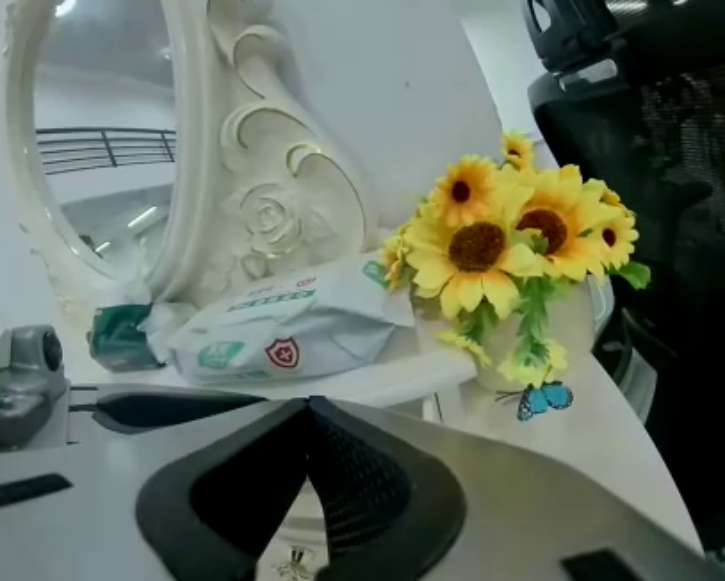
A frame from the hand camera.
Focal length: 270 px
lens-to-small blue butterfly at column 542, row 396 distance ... 12.9 cm
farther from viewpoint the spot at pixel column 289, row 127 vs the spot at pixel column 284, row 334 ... The spot at pixel column 289, row 127
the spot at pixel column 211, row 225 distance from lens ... 24.4 cm
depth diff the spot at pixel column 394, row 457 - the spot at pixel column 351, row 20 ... -11.8 cm
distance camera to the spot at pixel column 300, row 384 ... 16.3 cm
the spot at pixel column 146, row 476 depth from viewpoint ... 4.8 cm
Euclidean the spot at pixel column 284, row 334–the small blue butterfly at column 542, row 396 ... 14.1 cm
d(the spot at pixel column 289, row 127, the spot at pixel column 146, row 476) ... 24.6 cm
